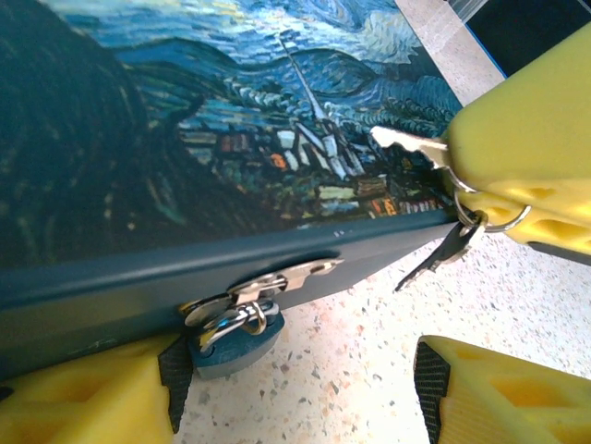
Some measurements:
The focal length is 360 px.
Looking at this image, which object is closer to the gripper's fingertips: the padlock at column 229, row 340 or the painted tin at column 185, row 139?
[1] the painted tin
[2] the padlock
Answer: [2] the padlock
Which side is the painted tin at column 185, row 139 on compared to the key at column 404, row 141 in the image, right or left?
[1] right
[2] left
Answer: [2] left
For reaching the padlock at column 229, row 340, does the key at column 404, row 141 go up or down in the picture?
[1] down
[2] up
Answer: [1] down
